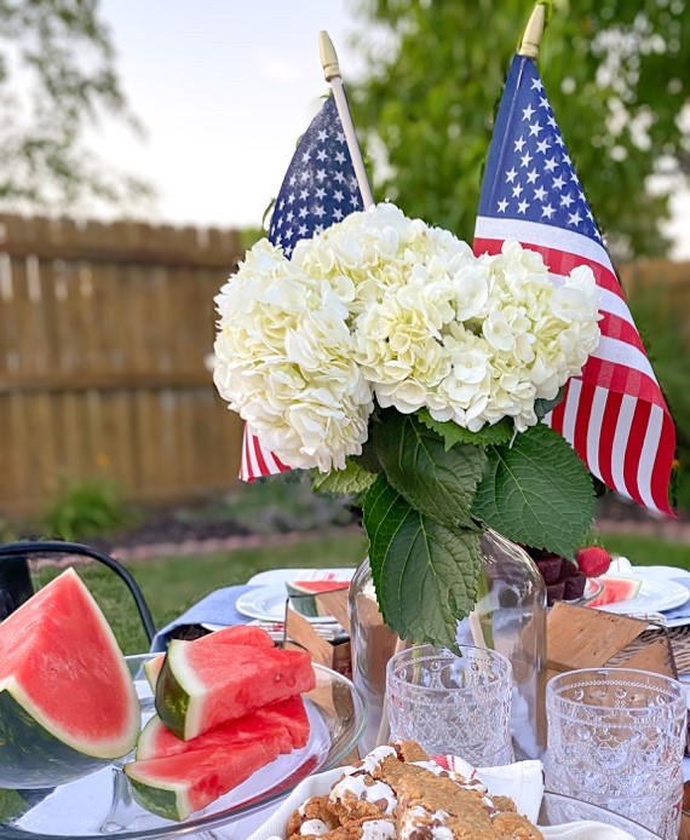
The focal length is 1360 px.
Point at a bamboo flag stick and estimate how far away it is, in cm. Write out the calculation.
Pixel: (344, 114)
Endpoints: (321, 32), (369, 206)
Size in the image = √((369 − 321)² + (206 − 32)²) = 180 px
Physical size ≈ 16.2 cm
Depth = focal length × physical size ÷ size in the image = 1360 × 16.2 ÷ 180 = 122.4 cm
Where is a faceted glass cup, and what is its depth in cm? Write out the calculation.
Pixel: (453, 702)
Endpoints: (387, 667), (510, 734)
Size in the image = √((510 − 387)² + (734 − 667)²) = 140 px
Physical size ≈ 10.3 cm
Depth = focal length × physical size ÷ size in the image = 1360 × 10.3 ÷ 140 = 100.1 cm
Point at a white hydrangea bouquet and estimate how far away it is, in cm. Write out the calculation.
Pixel: (414, 396)
Endpoints: (305, 240), (559, 552)
Size in the image = √((559 − 305)² + (552 − 240)²) = 402 px
Physical size ≈ 29.6 cm
Depth = focal length × physical size ÷ size in the image = 1360 × 29.6 ÷ 402 = 100.1 cm
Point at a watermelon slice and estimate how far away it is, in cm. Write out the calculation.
Pixel: (231, 731)
Endpoints: (137, 746), (308, 720)
Size in the image = √((308 − 137)² + (746 − 720)²) = 173 px
Physical size ≈ 12.9 cm
Depth = focal length × physical size ÷ size in the image = 1360 × 12.9 ÷ 173 = 101.4 cm
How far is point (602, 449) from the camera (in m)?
1.262
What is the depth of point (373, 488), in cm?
103.7
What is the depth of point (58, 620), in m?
1.098
